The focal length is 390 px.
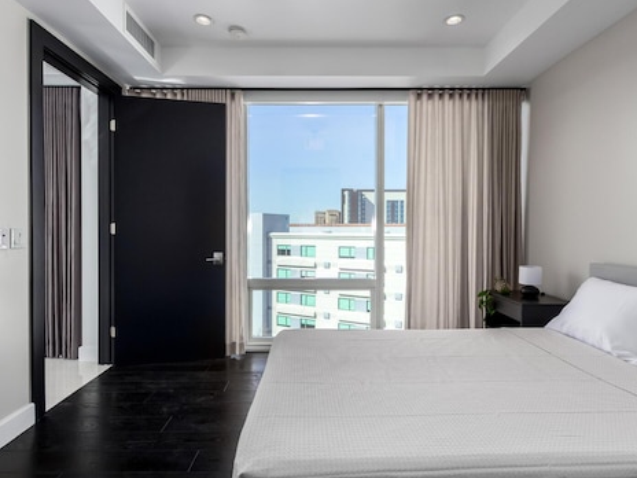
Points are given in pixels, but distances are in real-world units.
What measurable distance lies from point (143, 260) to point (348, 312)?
1.98m

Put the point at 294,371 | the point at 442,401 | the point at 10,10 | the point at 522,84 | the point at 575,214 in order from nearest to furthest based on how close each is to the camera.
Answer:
1. the point at 442,401
2. the point at 294,371
3. the point at 10,10
4. the point at 575,214
5. the point at 522,84

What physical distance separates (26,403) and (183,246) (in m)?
1.53

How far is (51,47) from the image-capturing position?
2.47 meters

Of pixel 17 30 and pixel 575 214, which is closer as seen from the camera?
pixel 17 30

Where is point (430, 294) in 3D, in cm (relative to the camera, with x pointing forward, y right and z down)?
(368, 105, 52)

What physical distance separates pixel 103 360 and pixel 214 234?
1.42 m

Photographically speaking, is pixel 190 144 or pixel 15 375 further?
pixel 190 144

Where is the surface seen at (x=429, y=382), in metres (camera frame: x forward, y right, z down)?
(1.66, 0.46, 0.60)

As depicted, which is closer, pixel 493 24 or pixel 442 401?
pixel 442 401

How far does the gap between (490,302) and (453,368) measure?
169cm

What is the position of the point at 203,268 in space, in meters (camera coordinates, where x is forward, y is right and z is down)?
(3.50, -1.02, 0.26)

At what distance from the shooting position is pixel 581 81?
2864 millimetres

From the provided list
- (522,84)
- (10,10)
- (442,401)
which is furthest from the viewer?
(522,84)

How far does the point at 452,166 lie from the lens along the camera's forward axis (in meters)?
3.66

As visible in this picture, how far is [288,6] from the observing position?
270cm

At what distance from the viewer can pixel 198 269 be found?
3.48 m

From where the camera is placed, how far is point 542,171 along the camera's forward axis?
3.40 m

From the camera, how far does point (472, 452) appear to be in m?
1.11

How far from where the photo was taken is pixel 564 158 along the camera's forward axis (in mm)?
3078

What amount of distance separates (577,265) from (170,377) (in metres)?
3.22

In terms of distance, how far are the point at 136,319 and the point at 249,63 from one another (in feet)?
7.79

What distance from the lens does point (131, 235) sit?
3345 mm
